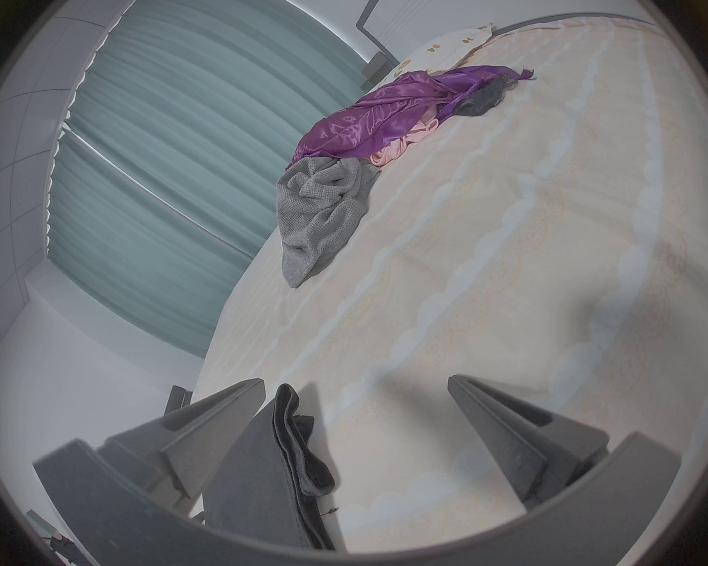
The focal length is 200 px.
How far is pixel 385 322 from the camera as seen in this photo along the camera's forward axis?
0.480 feet

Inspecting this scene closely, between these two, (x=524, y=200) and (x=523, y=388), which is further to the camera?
(x=524, y=200)

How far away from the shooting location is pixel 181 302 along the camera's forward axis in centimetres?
159.7

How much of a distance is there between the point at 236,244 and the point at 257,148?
2.446 feet

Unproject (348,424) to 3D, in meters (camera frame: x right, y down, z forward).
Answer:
(-0.003, 0.097, 0.122)

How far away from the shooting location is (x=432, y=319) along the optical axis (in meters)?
0.118

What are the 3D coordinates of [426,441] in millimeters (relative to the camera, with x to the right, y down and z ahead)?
(37, 80, 83)

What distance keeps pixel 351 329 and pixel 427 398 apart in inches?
3.45

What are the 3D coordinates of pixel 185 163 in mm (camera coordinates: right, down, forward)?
(-1184, -841, 1020)

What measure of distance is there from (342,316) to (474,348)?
12.2 cm

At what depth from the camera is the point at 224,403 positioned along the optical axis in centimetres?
6.1

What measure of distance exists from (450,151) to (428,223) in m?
0.111

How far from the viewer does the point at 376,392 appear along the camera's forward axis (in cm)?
12.1

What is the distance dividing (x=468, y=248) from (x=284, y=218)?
0.250 m

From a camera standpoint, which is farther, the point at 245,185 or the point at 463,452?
the point at 245,185

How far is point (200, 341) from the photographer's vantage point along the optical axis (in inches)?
75.08

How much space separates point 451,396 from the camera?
0.087 metres

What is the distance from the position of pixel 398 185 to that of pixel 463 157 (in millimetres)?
89

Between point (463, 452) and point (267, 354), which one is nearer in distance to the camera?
point (463, 452)

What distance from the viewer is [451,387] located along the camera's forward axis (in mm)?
87

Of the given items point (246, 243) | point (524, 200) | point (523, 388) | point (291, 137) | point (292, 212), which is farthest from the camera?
point (246, 243)

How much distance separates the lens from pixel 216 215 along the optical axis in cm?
129.6

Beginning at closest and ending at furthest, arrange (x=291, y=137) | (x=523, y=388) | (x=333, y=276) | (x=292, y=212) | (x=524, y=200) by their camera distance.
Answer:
(x=523, y=388), (x=524, y=200), (x=333, y=276), (x=292, y=212), (x=291, y=137)
